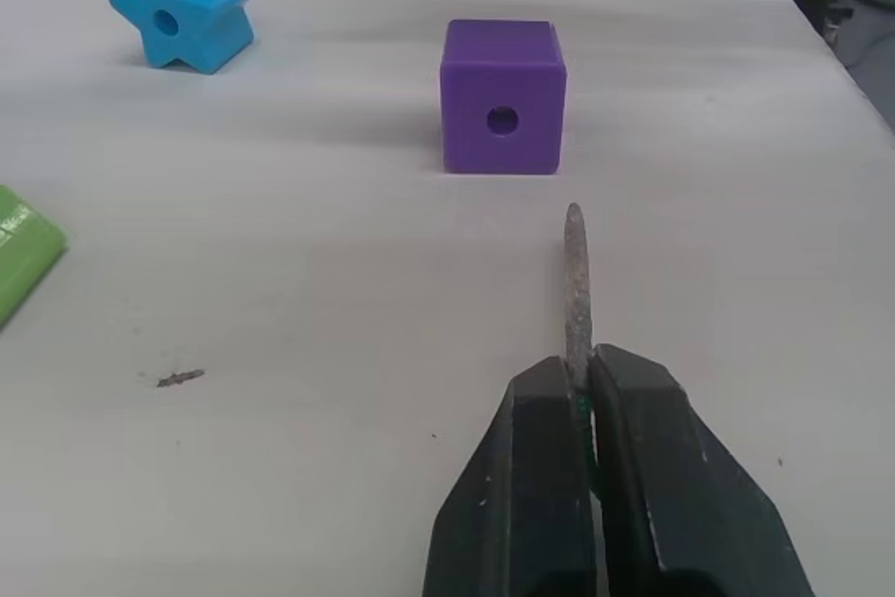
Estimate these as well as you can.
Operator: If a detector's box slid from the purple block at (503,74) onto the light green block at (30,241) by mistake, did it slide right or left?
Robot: left
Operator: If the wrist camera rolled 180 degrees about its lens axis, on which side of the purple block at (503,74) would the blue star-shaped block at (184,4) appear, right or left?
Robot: right
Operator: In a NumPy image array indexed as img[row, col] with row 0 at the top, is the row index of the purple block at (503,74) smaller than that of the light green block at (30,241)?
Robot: yes
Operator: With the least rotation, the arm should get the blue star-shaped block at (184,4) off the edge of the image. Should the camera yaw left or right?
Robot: right
